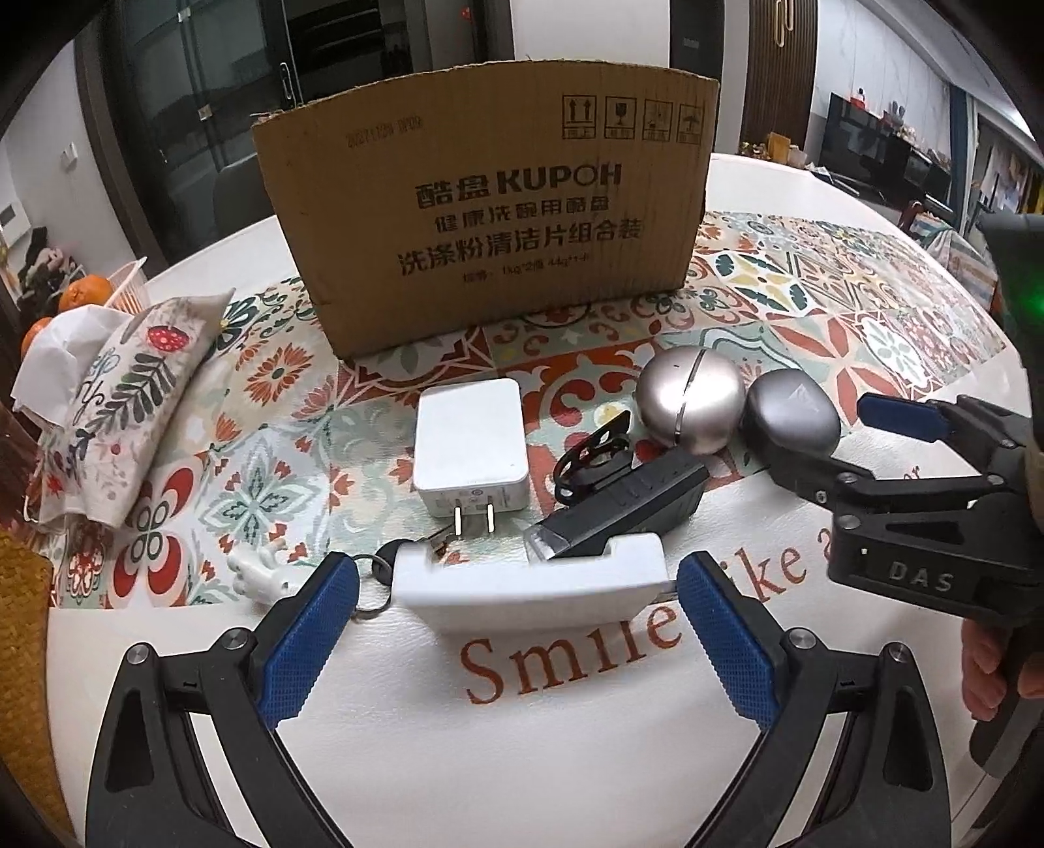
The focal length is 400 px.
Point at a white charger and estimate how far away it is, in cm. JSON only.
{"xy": [469, 445], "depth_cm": 15.3}
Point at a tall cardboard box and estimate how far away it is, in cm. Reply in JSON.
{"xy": [440, 201], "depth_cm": 15.9}
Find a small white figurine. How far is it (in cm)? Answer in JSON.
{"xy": [266, 581], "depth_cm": 12.3}
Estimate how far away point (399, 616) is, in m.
0.137
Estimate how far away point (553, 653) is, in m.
0.127
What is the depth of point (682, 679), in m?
0.116
